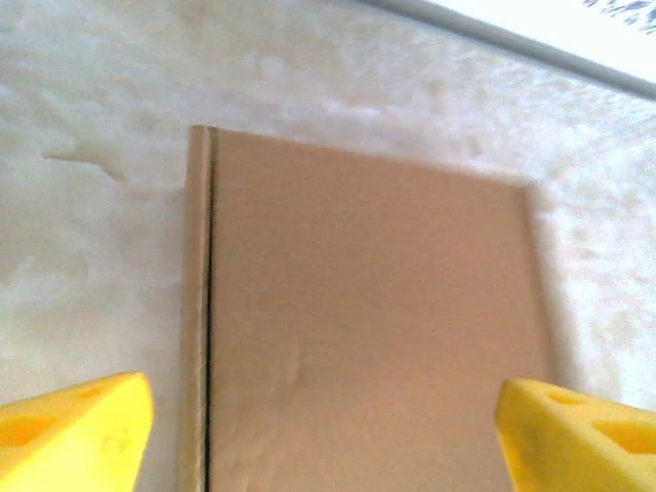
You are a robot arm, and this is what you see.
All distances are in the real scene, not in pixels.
Let me check the distance from pixel (303, 17) to pixel (483, 314). Answer in a sentence. -> The distance separating pixel (303, 17) and pixel (483, 314) is roughly 0.188 metres.
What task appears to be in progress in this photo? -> Possibly reaching for a cardboard box
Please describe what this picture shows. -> The picture shows a brown cardboard object, apparently a box, on a pale mottled surface, with two yellow gripper fingers at the lower edges and a white strip at the upper right.
In three-dimensional space, how far apart are pixel (609, 286) and the box near (369, 328)? Answer in a sentence. -> In the real scene, pixel (609, 286) and the box near (369, 328) are separated by 0.258 metres, point to point.
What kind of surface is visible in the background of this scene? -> The surface is pale and mottled, resembling stone or tile.
How far from the camera would you say pixel (140, 191) is? Answer in a sentence. -> The distance from the camera to pixel (140, 191) comes out to 0.166 metres.
